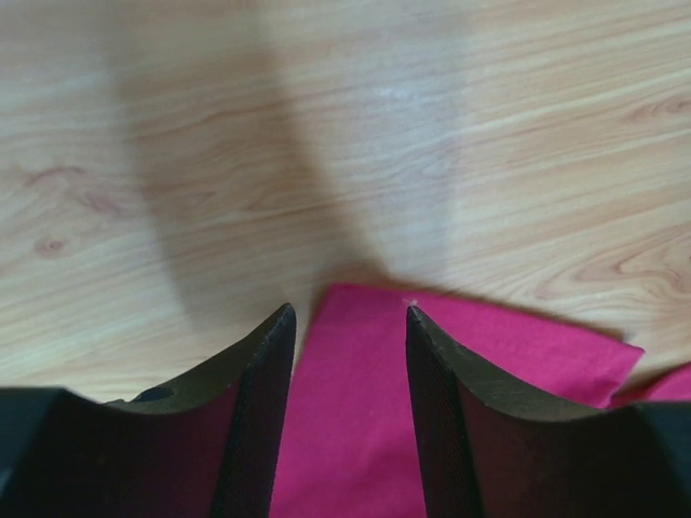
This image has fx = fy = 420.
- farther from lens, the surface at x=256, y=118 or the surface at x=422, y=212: The surface at x=422, y=212
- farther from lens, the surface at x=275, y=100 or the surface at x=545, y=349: The surface at x=545, y=349
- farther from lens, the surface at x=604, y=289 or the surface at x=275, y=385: The surface at x=604, y=289
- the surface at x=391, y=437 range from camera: 20.6 cm
